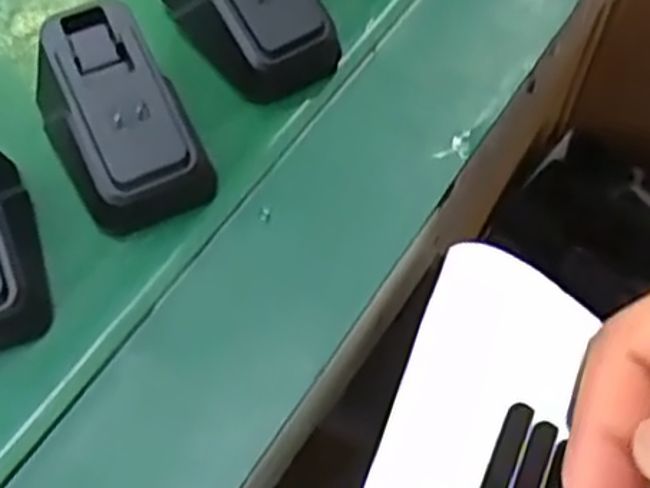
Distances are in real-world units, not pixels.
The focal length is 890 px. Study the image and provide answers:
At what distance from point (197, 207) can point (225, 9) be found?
0.072m

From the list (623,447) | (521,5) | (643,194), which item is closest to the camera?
(623,447)

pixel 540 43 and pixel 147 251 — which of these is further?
pixel 540 43

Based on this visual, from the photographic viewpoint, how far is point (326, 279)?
278mm

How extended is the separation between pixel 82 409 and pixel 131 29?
12.1cm

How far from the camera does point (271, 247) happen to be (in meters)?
0.276

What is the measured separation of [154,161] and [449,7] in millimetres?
132

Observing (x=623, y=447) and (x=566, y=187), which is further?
(x=566, y=187)

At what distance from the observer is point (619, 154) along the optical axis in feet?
3.222

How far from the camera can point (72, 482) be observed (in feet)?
0.763

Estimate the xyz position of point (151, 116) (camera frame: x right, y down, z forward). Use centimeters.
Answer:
(-5.4, -4.0, 27.7)

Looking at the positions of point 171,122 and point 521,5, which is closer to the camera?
point 171,122

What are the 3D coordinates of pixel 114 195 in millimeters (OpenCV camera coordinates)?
(-65, -15, 273)

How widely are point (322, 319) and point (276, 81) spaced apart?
89mm

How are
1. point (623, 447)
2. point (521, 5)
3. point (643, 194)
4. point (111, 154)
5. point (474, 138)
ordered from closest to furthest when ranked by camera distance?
point (623, 447), point (111, 154), point (474, 138), point (521, 5), point (643, 194)

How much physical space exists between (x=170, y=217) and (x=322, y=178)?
0.051 m

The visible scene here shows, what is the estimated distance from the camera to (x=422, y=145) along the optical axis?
30.1 centimetres

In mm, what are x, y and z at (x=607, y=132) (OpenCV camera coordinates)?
(296, -117, 933)

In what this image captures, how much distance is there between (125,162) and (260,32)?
0.229 ft

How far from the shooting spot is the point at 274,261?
276mm

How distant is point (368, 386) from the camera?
0.303 m

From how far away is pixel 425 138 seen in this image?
30.3 cm

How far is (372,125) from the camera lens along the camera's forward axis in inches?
11.87
